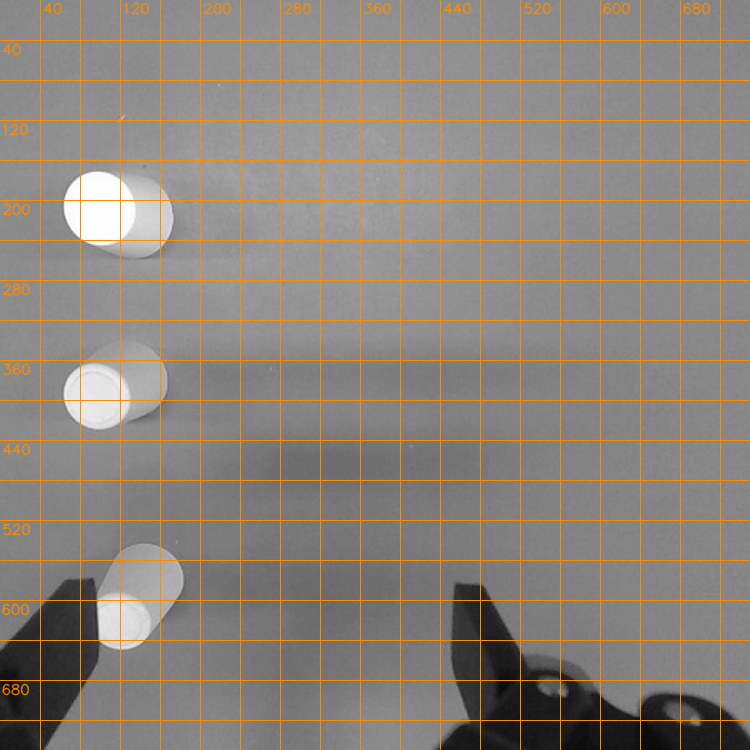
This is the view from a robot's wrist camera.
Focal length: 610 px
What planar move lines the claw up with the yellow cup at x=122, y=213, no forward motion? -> 14.2 centimeters to the left and 15.1 centimeters up in the tool frame.
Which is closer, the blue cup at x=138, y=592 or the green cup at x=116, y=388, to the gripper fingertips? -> Go with the green cup.
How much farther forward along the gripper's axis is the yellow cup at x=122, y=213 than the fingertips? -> The yellow cup at x=122, y=213 is 32.9 centimeters ahead.
